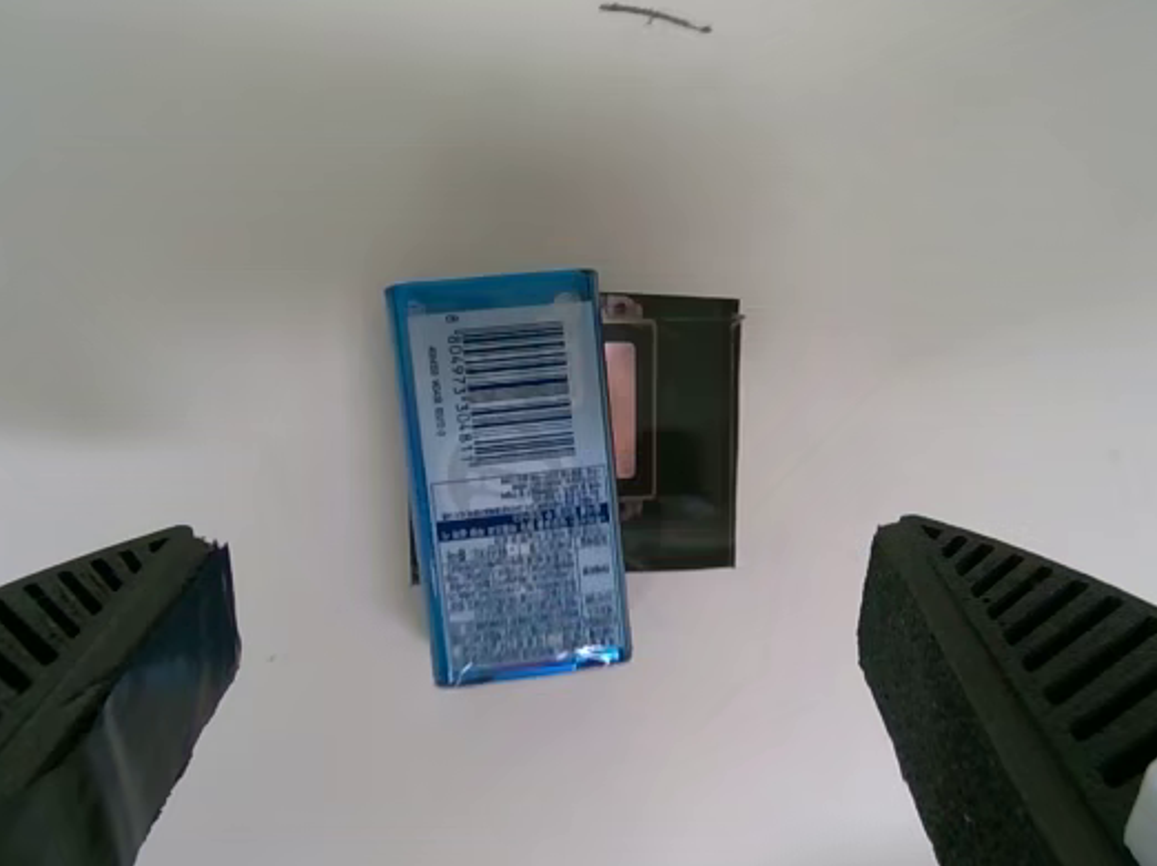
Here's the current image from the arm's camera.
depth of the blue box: 160 mm.
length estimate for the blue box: 75 mm.
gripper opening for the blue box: 38 mm.
